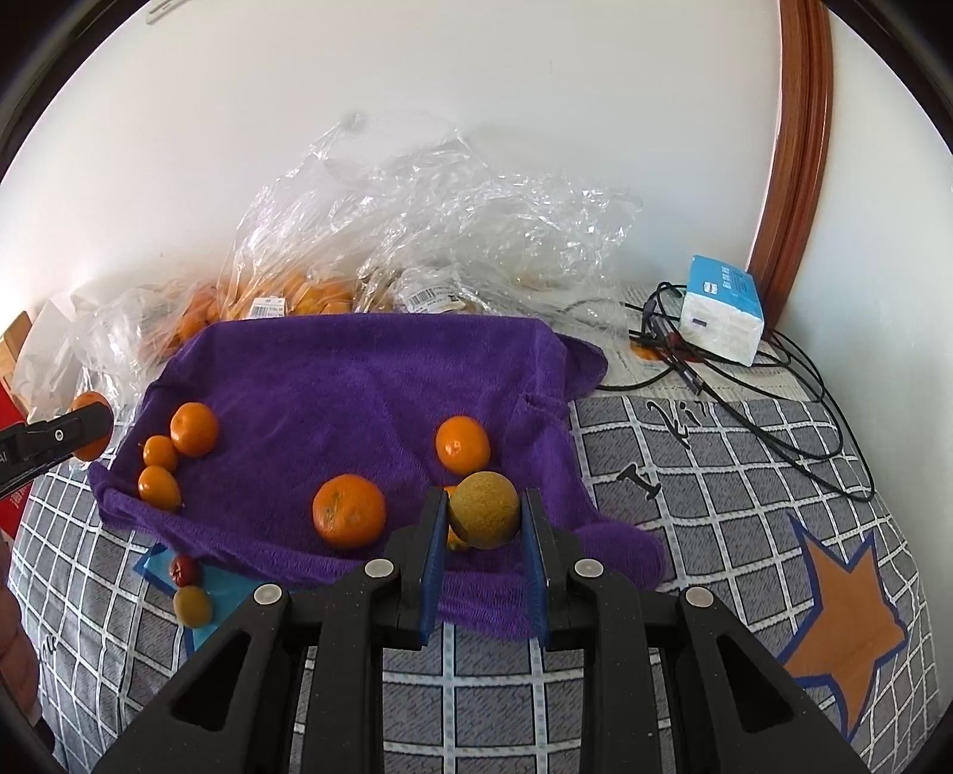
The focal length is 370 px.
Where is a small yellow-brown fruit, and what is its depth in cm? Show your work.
Location: (484, 503)
Opposite edges: (484, 471), (484, 548)
Apparent span = 548 − 471 = 77 px
True span ≈ 2.4 cm
Distance from the camera = focal length × true span / apparent span = 370 × 2.4 / 77 = 11.5 cm
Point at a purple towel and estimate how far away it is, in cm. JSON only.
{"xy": [313, 399], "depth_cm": 26.4}
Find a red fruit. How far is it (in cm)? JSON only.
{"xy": [186, 565], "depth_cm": 15.2}
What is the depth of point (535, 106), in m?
0.29
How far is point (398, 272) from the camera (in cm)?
32.4
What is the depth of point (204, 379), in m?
0.27
